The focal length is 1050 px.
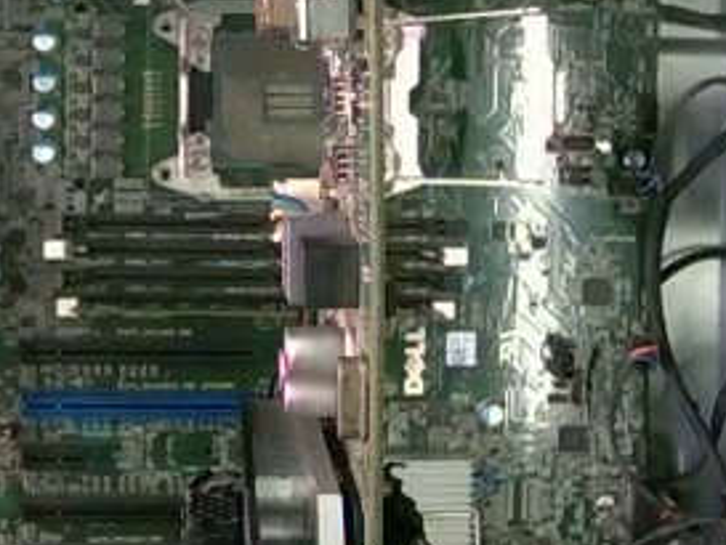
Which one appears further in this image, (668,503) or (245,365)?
(668,503)

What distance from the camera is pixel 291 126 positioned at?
1.291 feet

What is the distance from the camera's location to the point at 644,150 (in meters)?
0.416

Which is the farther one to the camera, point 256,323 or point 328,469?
point 256,323

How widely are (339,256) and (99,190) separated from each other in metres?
0.271

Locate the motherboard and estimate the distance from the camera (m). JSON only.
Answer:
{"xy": [97, 94], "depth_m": 0.381}

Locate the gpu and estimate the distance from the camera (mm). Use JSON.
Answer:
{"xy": [365, 362], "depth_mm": 136}

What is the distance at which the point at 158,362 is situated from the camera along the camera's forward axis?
1.300 ft

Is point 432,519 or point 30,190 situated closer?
point 30,190

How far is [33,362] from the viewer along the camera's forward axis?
0.389m

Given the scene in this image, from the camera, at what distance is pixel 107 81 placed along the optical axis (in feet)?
1.249

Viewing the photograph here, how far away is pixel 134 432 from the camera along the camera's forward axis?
0.400 m

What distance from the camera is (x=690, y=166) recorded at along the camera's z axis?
0.382 m

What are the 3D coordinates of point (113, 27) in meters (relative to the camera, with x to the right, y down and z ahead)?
(-0.094, -0.091, 0.380)

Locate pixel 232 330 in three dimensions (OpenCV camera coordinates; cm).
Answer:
(-5.0, 2.2, 39.9)

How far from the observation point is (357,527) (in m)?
0.131

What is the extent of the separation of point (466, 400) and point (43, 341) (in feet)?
0.540
